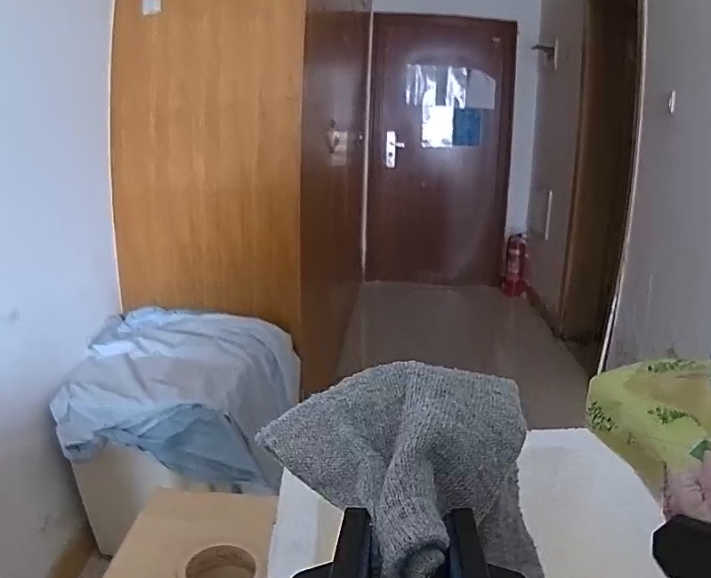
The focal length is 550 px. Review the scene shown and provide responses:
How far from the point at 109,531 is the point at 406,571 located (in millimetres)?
1477

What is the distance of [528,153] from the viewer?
3819 millimetres

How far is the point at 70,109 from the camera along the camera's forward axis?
4.160ft

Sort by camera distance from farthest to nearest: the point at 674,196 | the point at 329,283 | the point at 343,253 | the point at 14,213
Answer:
the point at 343,253, the point at 329,283, the point at 674,196, the point at 14,213

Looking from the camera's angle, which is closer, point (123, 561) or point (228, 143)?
point (123, 561)

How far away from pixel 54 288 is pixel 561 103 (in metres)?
2.934

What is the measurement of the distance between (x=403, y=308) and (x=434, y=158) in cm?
116.7

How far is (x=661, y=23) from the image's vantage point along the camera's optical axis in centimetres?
173.8

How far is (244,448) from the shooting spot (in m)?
1.206

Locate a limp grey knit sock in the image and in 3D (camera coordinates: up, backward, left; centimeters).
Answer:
[403, 468], at (-3.9, -11.4, -1.0)

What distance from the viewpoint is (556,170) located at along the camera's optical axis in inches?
125.41

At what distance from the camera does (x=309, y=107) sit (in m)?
1.590

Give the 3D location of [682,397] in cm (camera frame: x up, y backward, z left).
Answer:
(-2.9, -14.0, -9.7)

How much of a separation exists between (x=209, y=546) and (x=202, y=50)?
138.9 centimetres

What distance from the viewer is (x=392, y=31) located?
3.667 meters

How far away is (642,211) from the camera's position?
1998 mm

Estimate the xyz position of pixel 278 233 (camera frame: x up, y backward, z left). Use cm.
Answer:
(16.1, -155.3, 22.1)

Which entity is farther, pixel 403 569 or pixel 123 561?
pixel 123 561
